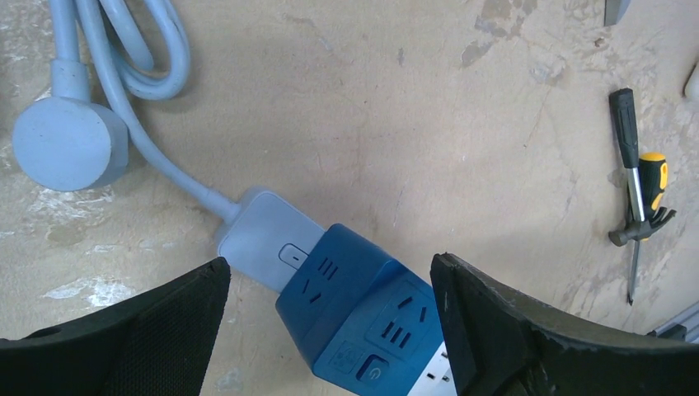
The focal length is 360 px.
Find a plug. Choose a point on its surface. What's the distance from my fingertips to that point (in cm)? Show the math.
Where the fingertips would meet: at (335, 259), depth: about 14.8 cm
Plug: at (270, 235), depth: about 18.5 cm
Forward = object depth - fingertip depth = 18.5 - 14.8 = 3.7 cm
Right of the fingertips: about -3.6 cm
Down from the fingertips: about -0.6 cm
Total distance = sqrt(forward^2 + right^2 + down^2) = sqrt(3.7^2 + (-3.6)^2 + (-0.6)^2) = 5.2 cm
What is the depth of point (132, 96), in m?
0.168
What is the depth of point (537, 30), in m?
0.281
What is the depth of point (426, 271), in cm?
27.8
